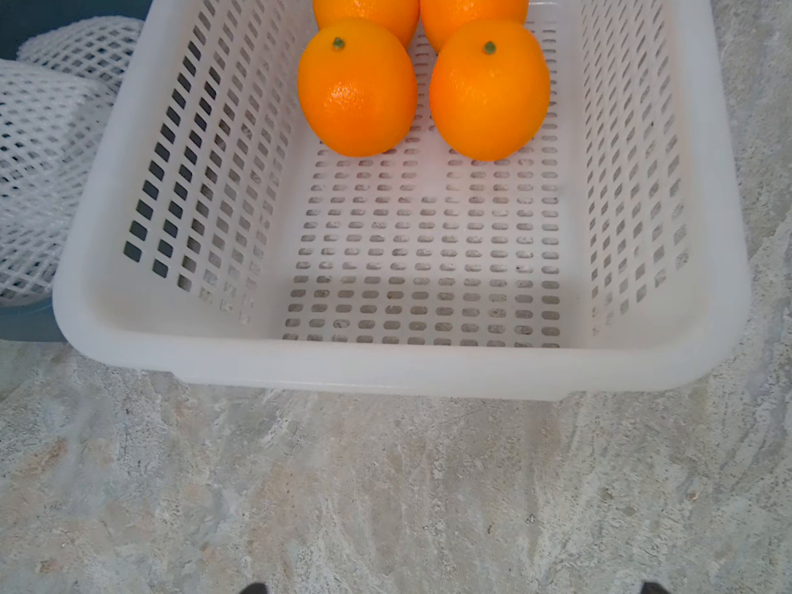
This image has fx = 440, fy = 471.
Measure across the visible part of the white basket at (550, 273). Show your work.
Physical size ≈ 26.8 cm
Edge pixels: (92, 171), (734, 171)
Apparent size = 734 − 92 = 642 px
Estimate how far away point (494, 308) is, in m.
0.267
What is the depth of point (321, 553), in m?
0.239
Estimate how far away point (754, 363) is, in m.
0.250
